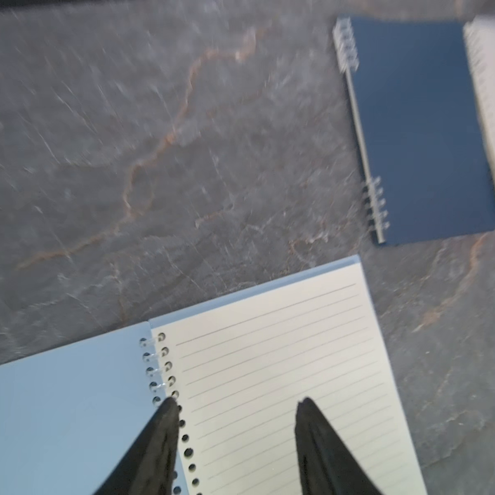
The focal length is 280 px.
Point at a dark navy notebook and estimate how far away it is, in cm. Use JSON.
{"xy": [403, 62], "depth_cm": 28.2}
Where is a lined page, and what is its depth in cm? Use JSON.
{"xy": [290, 344], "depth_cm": 22.0}
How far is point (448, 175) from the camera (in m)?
0.278
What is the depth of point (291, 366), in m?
0.218
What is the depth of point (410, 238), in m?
0.259
